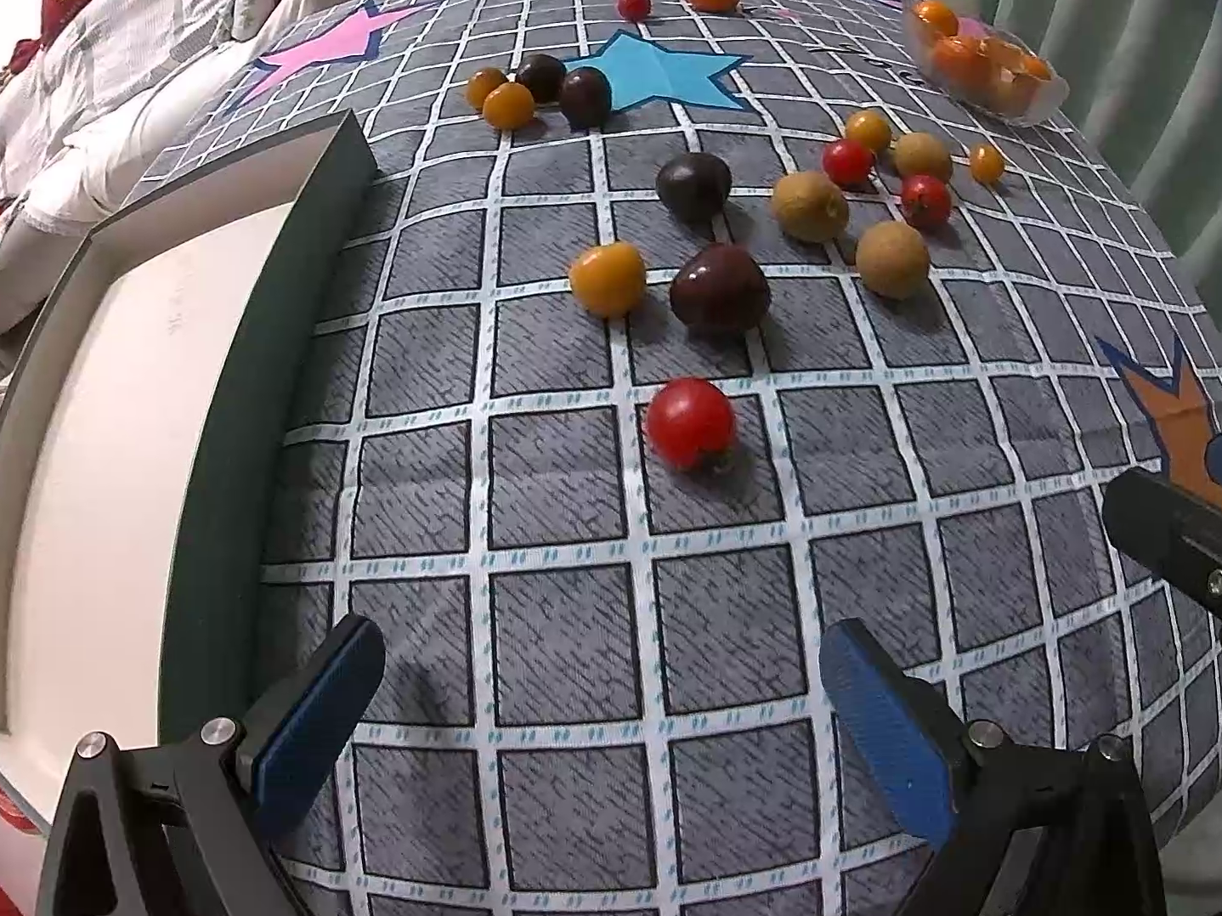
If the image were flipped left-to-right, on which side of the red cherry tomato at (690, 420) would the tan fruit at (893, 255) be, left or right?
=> left
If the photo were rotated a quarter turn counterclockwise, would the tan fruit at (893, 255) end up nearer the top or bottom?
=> top
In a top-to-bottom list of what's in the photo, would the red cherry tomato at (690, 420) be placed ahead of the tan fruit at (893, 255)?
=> no
